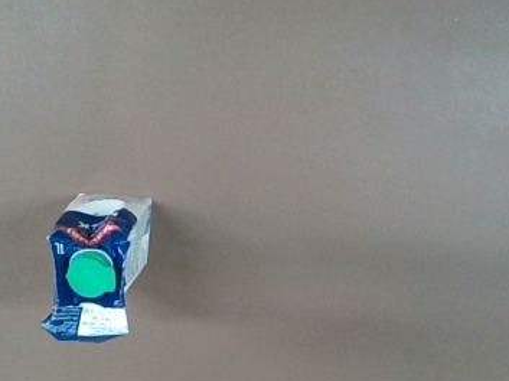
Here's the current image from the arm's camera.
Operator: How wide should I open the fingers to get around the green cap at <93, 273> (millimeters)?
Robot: 35 millimeters
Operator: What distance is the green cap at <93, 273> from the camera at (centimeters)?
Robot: 39.8 centimeters
